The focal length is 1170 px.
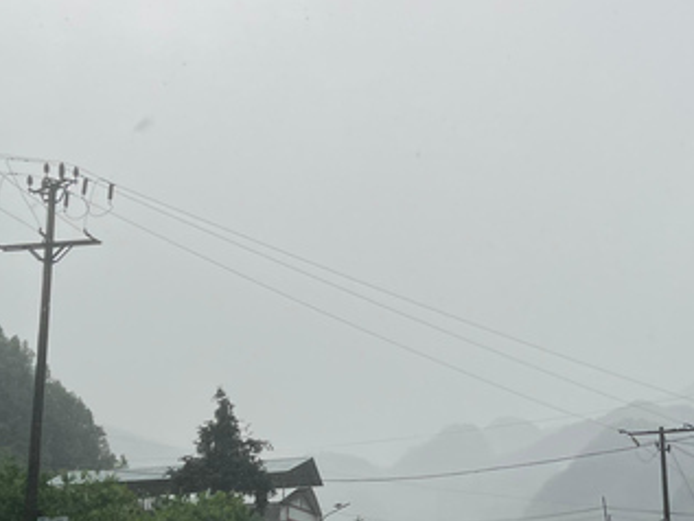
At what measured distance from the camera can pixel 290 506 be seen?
68.6m

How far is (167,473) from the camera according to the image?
2679 inches

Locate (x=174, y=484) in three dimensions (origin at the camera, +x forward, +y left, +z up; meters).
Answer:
(63.43, 9.38, -12.21)

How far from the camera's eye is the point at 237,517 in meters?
47.9

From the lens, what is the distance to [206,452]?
61150 millimetres

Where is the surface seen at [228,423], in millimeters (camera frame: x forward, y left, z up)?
(61223, 6181, -8571)

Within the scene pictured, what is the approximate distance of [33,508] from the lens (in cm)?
2908

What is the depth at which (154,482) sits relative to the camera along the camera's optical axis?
67.8 m

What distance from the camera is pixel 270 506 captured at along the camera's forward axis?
66.5 metres

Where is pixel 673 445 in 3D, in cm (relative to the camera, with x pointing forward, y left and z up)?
(4748, -1341, -761)

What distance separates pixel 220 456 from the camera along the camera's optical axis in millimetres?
60532

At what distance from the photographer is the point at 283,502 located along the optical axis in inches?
2633
